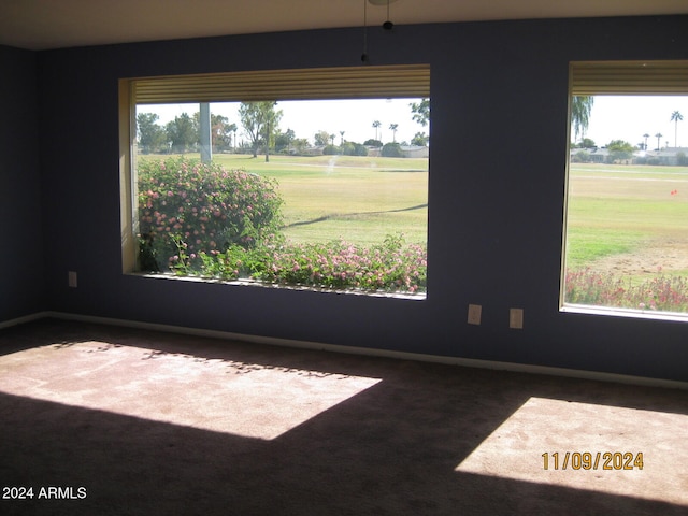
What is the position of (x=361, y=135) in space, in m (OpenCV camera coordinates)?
(0.13, -0.88, 5.01)

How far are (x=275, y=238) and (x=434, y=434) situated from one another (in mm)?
2370

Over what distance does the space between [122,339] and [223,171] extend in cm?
151

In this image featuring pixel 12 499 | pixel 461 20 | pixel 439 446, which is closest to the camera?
pixel 12 499

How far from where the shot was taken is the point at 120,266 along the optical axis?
18.7 feet

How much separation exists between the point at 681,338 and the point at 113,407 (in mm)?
3362

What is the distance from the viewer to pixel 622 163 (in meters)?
4.37

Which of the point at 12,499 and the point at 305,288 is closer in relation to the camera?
the point at 12,499

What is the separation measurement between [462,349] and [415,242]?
0.82 m

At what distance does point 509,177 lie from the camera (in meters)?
4.49

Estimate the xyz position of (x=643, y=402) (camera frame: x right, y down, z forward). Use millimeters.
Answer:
(1715, 828, 3961)

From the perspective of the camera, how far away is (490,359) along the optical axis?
462 cm

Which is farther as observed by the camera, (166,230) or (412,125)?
(166,230)

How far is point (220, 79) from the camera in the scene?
5.28 m

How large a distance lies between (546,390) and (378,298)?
1306 millimetres

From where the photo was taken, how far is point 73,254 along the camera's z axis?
5883 mm

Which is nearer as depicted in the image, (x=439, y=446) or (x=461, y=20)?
(x=439, y=446)

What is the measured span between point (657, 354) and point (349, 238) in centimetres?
221

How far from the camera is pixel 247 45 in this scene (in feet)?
16.5

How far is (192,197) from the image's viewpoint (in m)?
5.59

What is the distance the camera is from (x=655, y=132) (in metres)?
4.28

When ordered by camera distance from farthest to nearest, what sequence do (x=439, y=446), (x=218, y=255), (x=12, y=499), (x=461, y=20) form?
1. (x=218, y=255)
2. (x=461, y=20)
3. (x=439, y=446)
4. (x=12, y=499)

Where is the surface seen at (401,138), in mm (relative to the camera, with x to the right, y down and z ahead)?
(406, -847, 4887)
